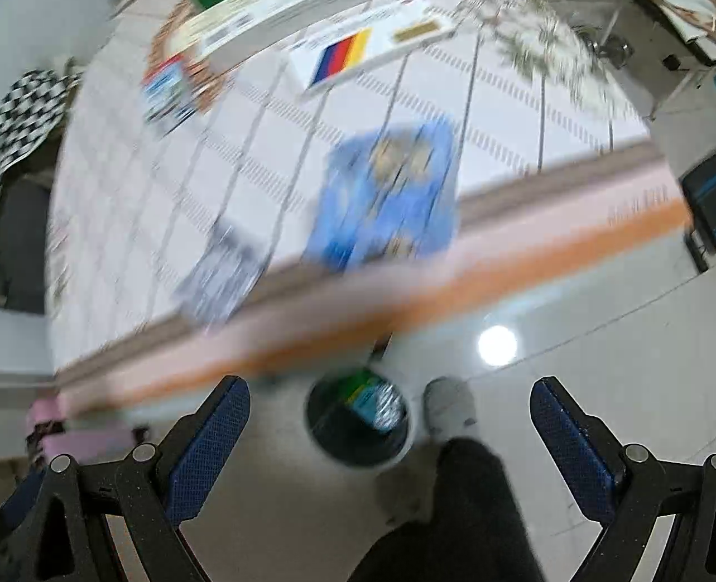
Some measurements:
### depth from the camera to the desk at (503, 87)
Looks like 0.233 m.

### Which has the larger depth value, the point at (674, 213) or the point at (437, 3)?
Looks like the point at (437, 3).

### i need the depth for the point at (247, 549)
I'd estimate 0.983 m.

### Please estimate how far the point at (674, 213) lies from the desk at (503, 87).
~0.177 m

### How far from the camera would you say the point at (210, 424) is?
Its depth is about 0.091 m.

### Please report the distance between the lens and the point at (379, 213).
Roughly 0.242 m from the viewpoint.

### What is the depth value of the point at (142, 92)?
Estimated at 0.353 m.

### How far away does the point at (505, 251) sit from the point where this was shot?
The depth is 0.218 m.

